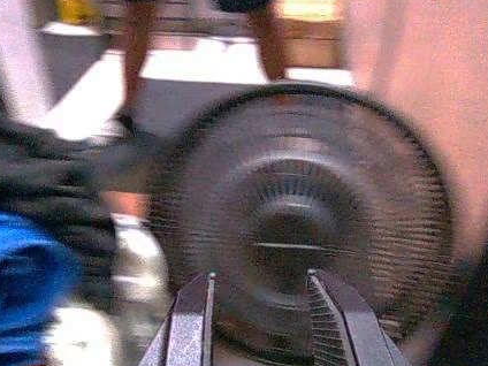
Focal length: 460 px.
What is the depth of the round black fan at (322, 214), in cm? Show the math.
Real size ≈ 29.2 cm
Edge pixels: (168, 259), (440, 181)
Size in pixels = √((440 - 168)² + (259 - 181)²) = 283 px
Distance = focal length × real size / size in pixels = 460 × 29.2 / 283 = 47.5 cm
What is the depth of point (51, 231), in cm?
30.6
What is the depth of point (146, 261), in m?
0.409
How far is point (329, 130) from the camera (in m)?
0.452
